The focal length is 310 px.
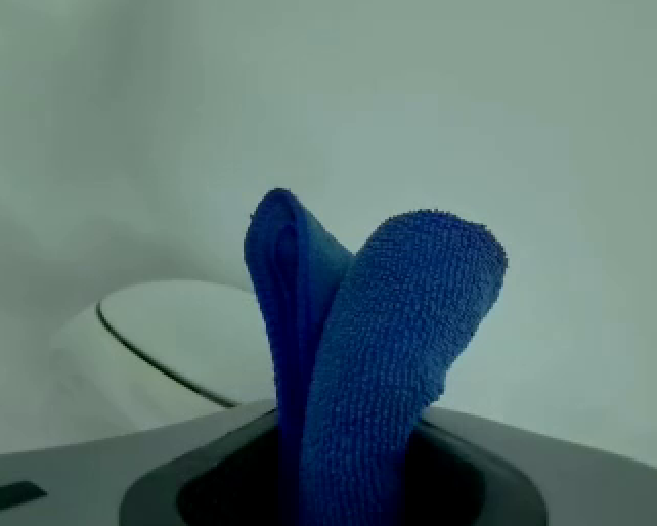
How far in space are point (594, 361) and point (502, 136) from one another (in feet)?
1.101

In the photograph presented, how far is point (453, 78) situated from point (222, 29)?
0.889 ft

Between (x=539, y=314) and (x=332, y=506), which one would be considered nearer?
(x=332, y=506)

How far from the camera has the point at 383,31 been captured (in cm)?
25.4

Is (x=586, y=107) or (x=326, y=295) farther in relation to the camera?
(x=586, y=107)

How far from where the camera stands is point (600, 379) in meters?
0.344

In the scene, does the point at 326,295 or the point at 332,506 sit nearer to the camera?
the point at 332,506

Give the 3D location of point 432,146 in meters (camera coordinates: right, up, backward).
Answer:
(0.105, 0.118, -0.290)

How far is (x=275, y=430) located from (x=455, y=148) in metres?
0.293

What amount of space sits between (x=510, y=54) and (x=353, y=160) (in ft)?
0.632

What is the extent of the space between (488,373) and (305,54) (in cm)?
45.5

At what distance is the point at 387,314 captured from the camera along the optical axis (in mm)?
81

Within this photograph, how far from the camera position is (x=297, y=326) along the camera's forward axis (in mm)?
96

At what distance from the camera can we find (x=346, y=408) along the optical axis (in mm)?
72

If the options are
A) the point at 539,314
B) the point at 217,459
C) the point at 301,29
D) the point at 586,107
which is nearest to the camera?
the point at 217,459

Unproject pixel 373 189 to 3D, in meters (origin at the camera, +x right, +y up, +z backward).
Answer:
(0.050, 0.083, -0.338)

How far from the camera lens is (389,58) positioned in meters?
0.264

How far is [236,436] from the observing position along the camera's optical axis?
0.076 meters

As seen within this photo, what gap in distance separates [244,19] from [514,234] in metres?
0.383

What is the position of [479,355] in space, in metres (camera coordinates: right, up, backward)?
(0.199, -0.123, -0.376)

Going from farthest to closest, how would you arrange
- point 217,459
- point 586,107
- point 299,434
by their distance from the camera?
point 586,107, point 299,434, point 217,459

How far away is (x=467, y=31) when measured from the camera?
228mm

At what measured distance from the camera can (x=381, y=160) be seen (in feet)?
1.049
